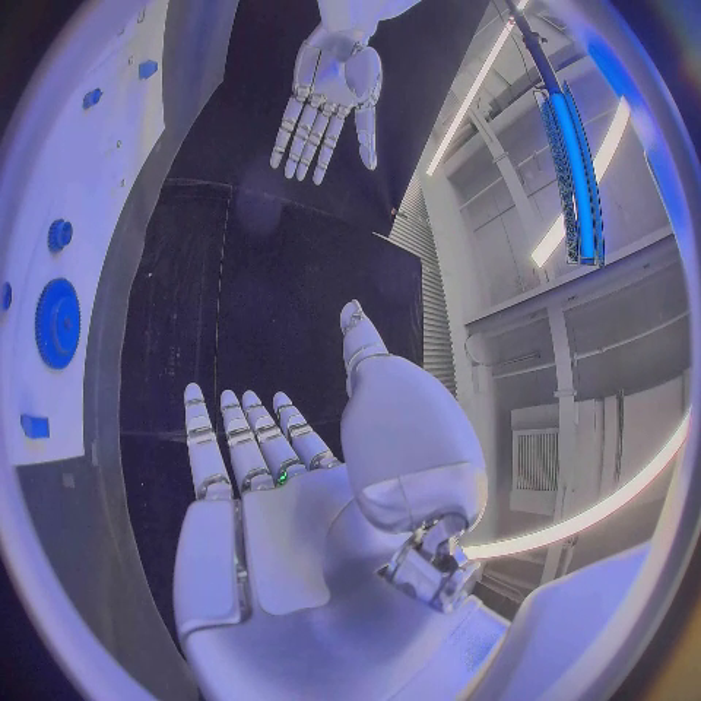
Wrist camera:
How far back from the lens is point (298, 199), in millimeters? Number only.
808
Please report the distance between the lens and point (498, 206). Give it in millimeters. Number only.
1812
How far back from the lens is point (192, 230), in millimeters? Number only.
582
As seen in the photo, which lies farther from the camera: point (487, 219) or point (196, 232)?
point (487, 219)
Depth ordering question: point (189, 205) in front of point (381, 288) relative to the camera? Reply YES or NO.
YES
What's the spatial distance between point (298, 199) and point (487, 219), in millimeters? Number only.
2504
